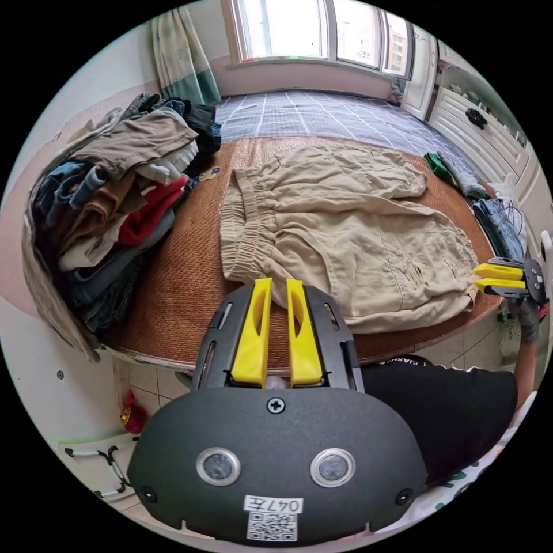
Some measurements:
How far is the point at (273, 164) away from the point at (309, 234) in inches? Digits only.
18.9
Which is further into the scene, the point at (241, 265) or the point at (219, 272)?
point at (219, 272)
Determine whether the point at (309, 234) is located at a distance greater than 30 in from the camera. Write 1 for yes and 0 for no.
0
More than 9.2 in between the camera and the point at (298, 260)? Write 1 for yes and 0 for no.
1
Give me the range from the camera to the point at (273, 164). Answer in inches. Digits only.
26.0
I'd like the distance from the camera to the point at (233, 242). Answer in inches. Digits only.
18.9
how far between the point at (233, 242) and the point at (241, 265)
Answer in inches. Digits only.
4.6
